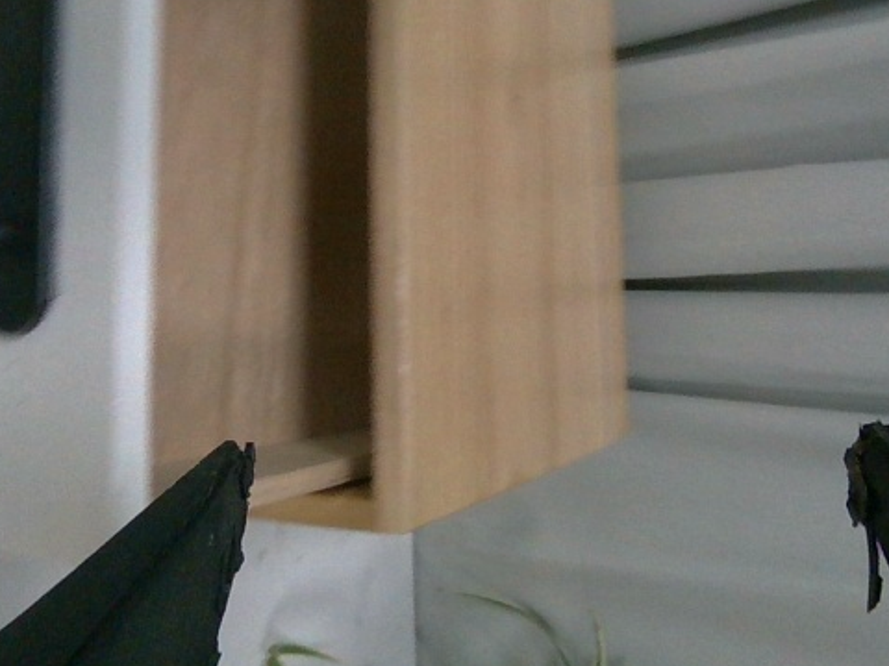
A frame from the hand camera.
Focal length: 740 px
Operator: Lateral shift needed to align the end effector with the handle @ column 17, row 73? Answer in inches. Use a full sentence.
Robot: The TCP must translate sideways to align with the handle @ column 17, row 73, by 4.5 in to the left.
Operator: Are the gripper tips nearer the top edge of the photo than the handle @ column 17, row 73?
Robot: No.
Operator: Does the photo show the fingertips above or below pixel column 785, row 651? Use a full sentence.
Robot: In the photo, the fingertips are above pixel column 785, row 651.
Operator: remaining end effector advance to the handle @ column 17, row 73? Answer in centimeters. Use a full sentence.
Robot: Along the gripper's pointing direction, the handle @ column 17, row 73 lies ahead of the fingertips by 9.8 cm.
